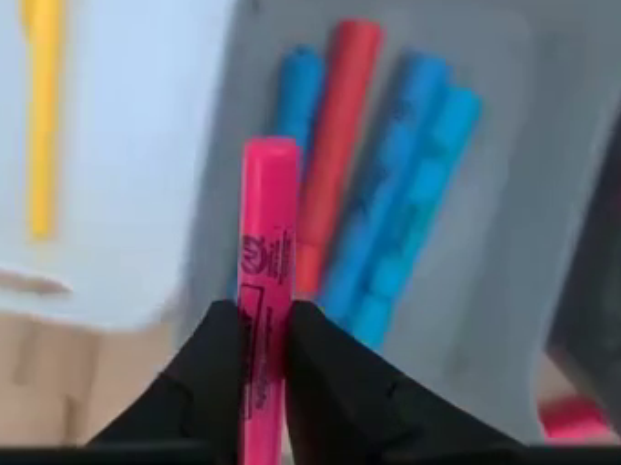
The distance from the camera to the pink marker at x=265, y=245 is 9.6cm.
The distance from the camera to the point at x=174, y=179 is 25.7cm.
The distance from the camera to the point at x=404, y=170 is 25.6cm.
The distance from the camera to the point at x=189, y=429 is 6.1cm.
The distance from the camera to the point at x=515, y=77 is 26.8cm.
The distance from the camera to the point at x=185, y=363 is 7.7cm.
